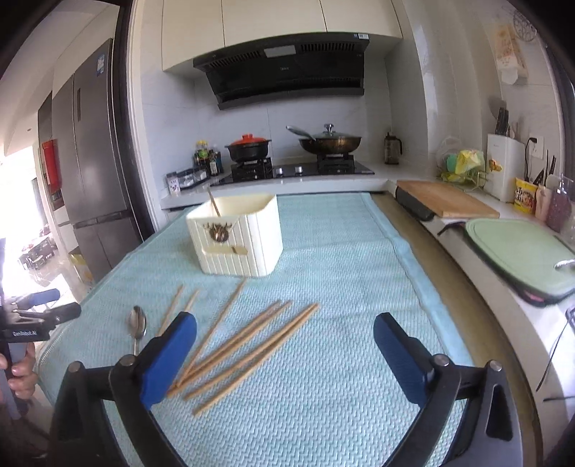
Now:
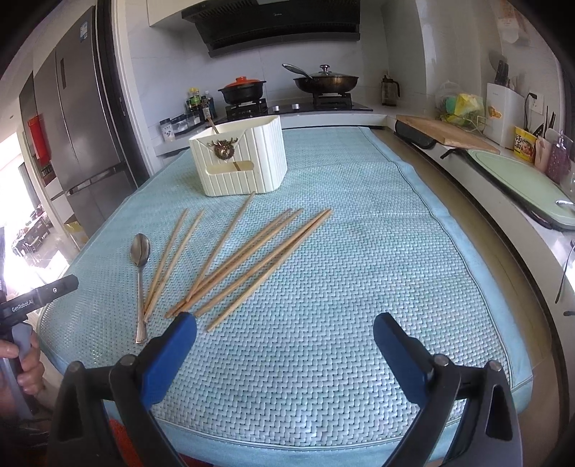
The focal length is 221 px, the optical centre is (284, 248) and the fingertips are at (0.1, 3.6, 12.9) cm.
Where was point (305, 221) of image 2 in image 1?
[292, 316]
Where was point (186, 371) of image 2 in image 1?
[175, 443]
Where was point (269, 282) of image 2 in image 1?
[252, 378]
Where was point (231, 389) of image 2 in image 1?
[212, 464]
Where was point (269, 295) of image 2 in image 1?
[251, 390]
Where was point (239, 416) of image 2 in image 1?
out of view
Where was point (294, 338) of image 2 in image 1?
[269, 431]
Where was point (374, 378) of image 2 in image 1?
out of view
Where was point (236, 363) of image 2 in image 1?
[217, 445]
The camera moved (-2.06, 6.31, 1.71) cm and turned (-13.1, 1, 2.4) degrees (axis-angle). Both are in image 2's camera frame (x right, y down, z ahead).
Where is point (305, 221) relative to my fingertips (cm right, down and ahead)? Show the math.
Same point in image 1: (292, 316)
Lens distortion: small
With the camera's turn undone = (292, 316) rotated by (13.1, -1, -2.4) degrees = (290, 263)
Disparity in y = 263 - 221 = 42 px
Pixels from centre = 263 - 248 = 15 px
Depth = (focal length * move down - pixels from centre * move ahead) / disparity = (221 * 6.31 - 15 * 1.71) / 42 = (1394.51 - 25.65) / 42 = 1368.86 / 42 = 32.6 cm
Right of the camera = (x - centre x) * depth / focal length = (305 - 284) * 32.6 / 221 = 3.1 cm
Down from the camera = (y - centre y) * depth / focal length = (221 - 248) * 32.6 / 221 = -4.0 cm
From the fingertips = (right, down, depth) - fingertips = (3.1, -4.0, 32.6) - (0.1, 3.6, 12.9) = (3.0, -7.6, 19.7) cm
Would the fingertips close on that exact spot? no
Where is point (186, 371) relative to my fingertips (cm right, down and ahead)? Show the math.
Same point in image 1: (175, 443)
Lens distortion: too large to triangulate
Estimated depth: about 16.6 cm
Right of the camera: about -9.0 cm
Down from the camera: about 11.4 cm
From the fingertips = (right, down, depth) - fingertips = (-9.0, 11.4, 16.6) - (0.1, 3.6, 12.9) = (-9.1, 7.8, 3.7) cm
Would the fingertips close on that exact spot? no
